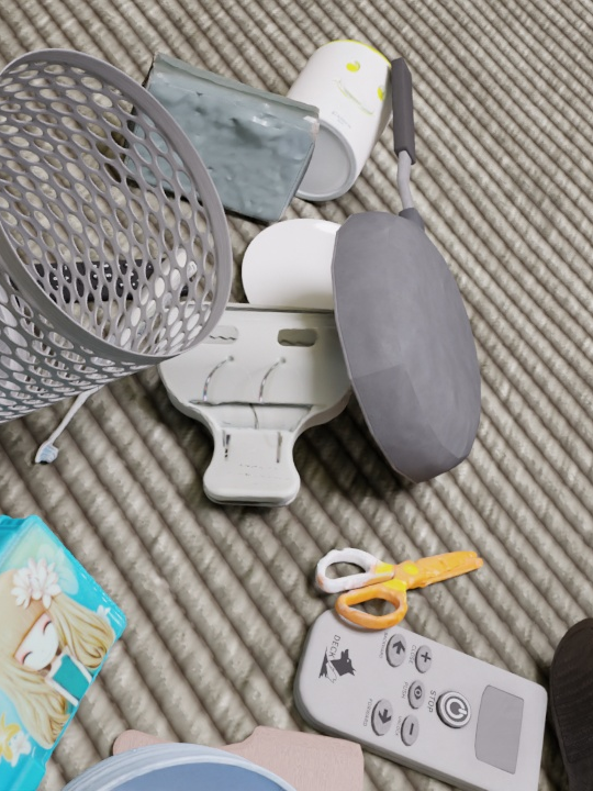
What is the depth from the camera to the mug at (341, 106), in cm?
79.4
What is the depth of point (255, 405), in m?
0.571
